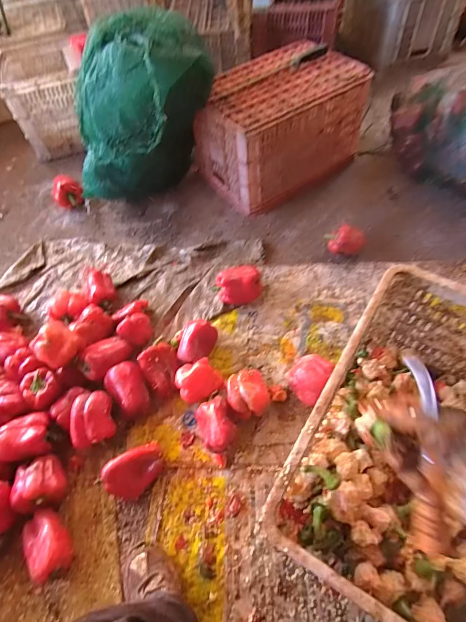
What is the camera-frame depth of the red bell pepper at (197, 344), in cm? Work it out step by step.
Opposite edges: (194, 320), (194, 362)
True span across the view: about 10.6 cm
Apparent span = 362 - 320 = 42 px
Focal length: about 360 px
Distance = focal length * true span / apparent span = 360 * 10.6 / 42 = 90.9 cm
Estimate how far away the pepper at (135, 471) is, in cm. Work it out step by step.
Opposite edges: (109, 493), (158, 445)
True span across the view: about 14.7 cm
Apparent span = sqrt((158 - 109)^2 + (493 - 445)^2) = 69 px
Distance = focal length * true span / apparent span = 360 * 14.7 / 69 = 76.7 cm
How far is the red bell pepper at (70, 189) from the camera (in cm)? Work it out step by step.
Opposite edges: (67, 175), (67, 209)
True span across the view: about 11.9 cm
Apparent span = 209 - 175 = 34 px
Distance = focal length * true span / apparent span = 360 * 11.9 / 34 = 126.0 cm
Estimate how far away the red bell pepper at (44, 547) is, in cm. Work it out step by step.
Opposite edges: (43, 509), (43, 583)
True span across the view: about 14.6 cm
Apparent span = 583 - 509 = 74 px
Distance = focal length * true span / apparent span = 360 * 14.6 / 74 = 71.0 cm
